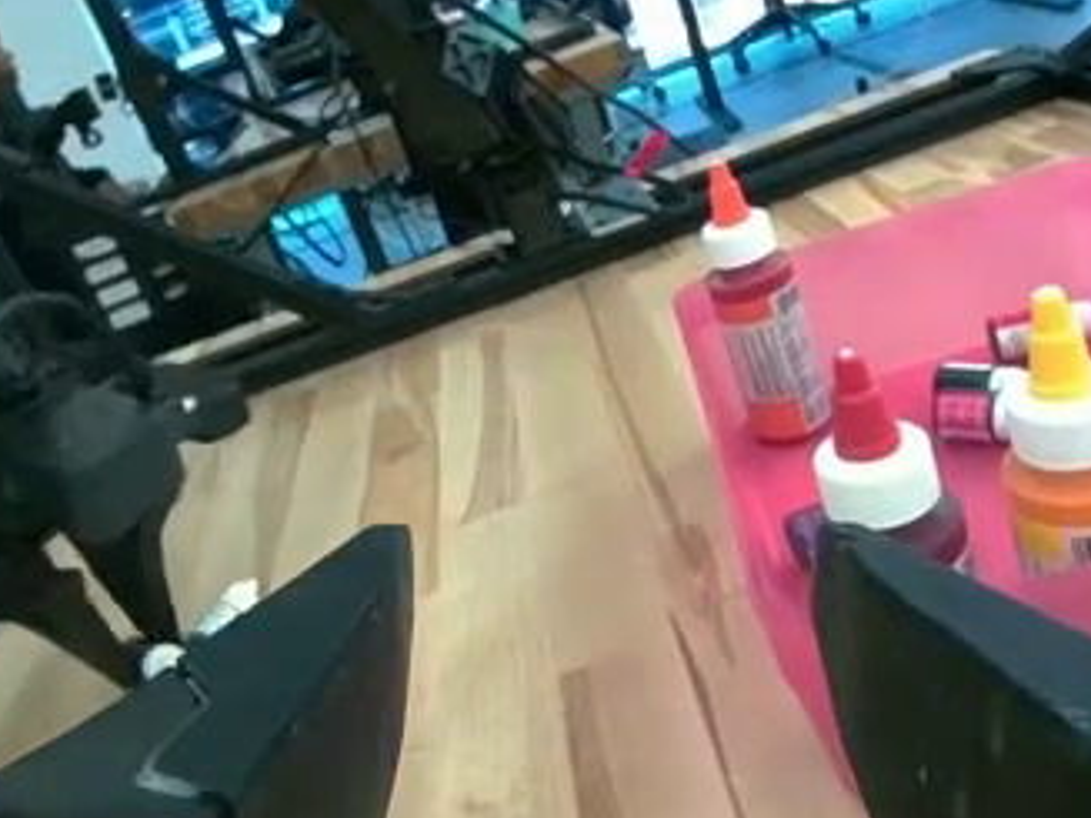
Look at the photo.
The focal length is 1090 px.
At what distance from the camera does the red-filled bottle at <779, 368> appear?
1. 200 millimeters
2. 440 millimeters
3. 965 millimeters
2
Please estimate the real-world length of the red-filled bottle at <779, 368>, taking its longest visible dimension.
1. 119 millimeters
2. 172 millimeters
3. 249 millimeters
1
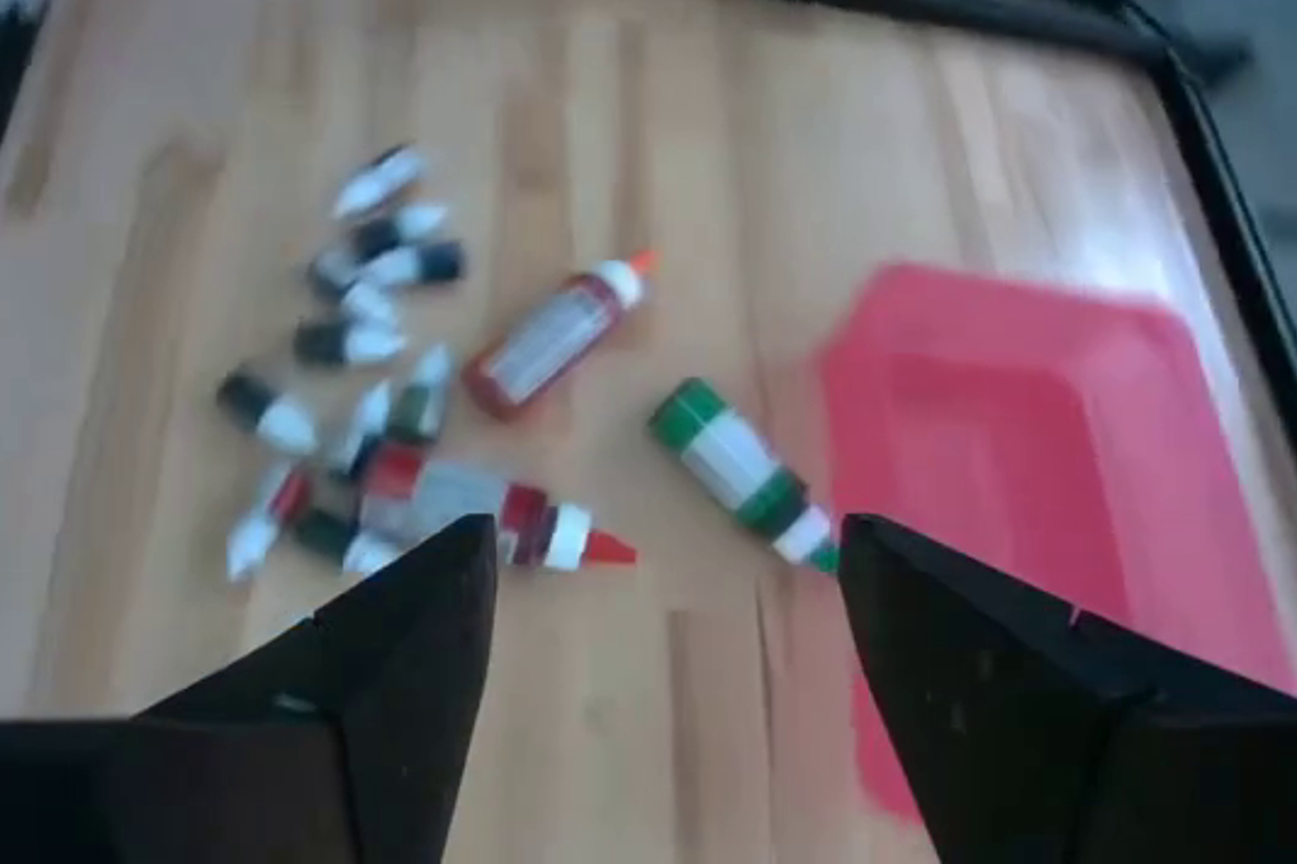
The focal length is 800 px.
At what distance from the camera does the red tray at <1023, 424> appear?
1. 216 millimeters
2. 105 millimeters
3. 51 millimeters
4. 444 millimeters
4
